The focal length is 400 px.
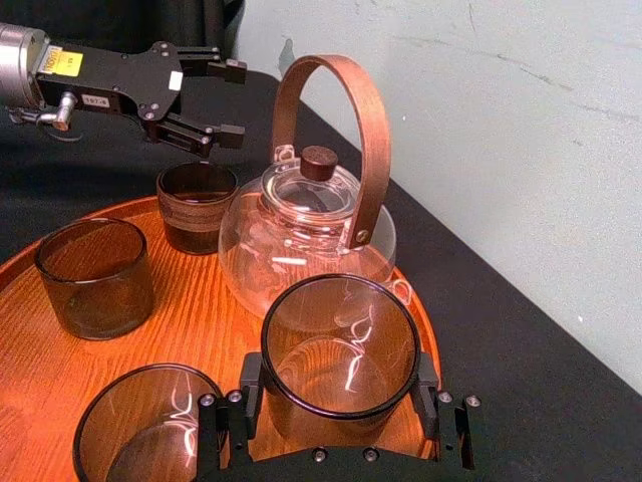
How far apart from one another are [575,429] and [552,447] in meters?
0.028

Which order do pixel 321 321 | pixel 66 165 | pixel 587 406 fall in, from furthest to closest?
pixel 66 165 → pixel 587 406 → pixel 321 321

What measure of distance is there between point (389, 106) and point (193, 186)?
0.290 meters

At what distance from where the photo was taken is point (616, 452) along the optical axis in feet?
0.888

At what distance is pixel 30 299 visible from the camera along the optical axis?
0.291m

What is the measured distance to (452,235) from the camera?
0.450 meters

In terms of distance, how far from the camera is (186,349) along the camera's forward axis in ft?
0.919

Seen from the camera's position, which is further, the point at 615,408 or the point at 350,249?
the point at 615,408

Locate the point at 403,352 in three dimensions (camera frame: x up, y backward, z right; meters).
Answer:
(-0.049, -0.182, 0.037)

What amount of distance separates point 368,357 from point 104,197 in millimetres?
339

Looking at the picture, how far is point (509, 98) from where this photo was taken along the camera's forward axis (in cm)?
37.3

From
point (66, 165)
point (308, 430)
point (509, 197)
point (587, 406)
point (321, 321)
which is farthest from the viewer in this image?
point (66, 165)

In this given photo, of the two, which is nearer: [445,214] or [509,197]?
[509,197]

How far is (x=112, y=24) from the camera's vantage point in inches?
31.27

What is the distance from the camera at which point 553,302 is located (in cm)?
37.1

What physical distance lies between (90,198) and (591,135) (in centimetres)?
46.6

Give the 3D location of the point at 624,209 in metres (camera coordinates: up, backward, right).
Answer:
(0.030, -0.305, 0.235)

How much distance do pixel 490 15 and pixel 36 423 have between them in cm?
48.2

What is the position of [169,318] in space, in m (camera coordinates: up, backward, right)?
(-0.054, -0.299, -0.117)

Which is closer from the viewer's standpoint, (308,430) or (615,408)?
(308,430)

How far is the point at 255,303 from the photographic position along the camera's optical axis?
29.3 cm

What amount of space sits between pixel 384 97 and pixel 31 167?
0.429m

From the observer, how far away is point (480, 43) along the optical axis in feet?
1.274
